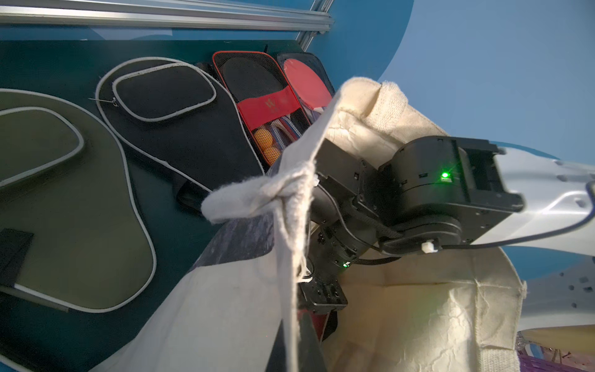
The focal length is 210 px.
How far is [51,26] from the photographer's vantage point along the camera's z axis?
27.6cm

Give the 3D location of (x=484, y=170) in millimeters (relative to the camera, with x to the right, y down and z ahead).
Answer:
(127, -17, 138)

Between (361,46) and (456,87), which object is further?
(361,46)

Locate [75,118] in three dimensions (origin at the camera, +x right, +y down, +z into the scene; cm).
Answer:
(-27.4, -9.4, 26.1)

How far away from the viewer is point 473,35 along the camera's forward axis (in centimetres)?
45.0

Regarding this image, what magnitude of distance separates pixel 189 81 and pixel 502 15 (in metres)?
0.61

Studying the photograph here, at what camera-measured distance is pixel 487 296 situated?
0.19 metres

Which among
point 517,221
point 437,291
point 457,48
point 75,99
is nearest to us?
point 517,221

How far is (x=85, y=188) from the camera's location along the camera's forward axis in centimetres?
24.7

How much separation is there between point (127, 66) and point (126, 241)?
242 mm

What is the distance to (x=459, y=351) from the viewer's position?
7.52 inches

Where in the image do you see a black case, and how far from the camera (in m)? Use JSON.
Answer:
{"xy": [180, 129], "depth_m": 0.314}

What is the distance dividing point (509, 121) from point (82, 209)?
0.78m

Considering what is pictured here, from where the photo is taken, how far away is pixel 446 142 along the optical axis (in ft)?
0.46

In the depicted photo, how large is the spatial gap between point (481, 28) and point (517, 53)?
0.09 meters

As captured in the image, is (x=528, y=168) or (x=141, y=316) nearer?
(x=528, y=168)

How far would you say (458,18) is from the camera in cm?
45.5

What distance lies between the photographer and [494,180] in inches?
5.31

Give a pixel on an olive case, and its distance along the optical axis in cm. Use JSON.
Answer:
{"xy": [64, 209], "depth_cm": 23.2}
